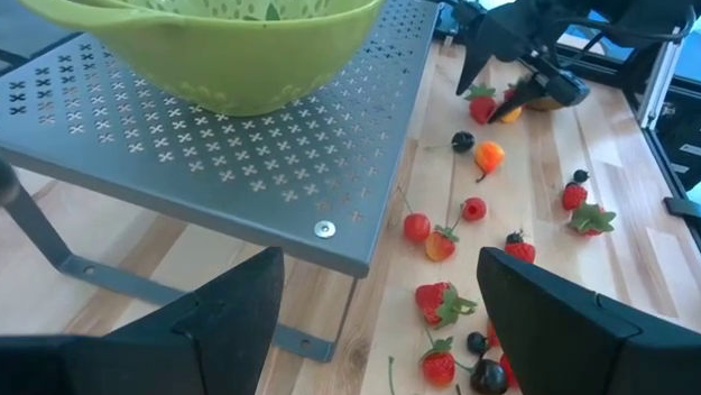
| depth reading for the surface at <680, 203> | 41.6 centimeters |
| depth reading for the surface at <665, 304> | 32.6 centimeters |
| the surface at <575, 332> distance from viewpoint | 6.7 centimeters |
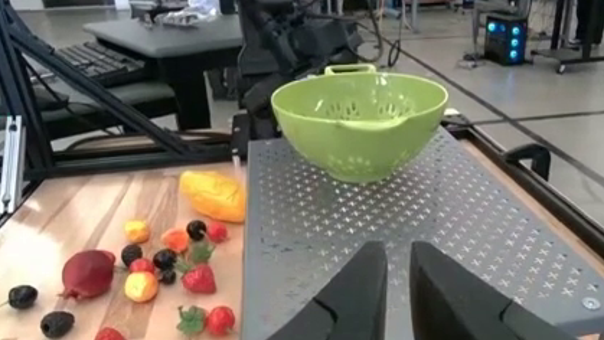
| depth reading for the surface at <222, 9> | 143.7 centimeters |
| depth reading for the surface at <467, 115> | 350.3 centimeters |
| the surface at <212, 311> distance from viewpoint | 45.7 centimeters |
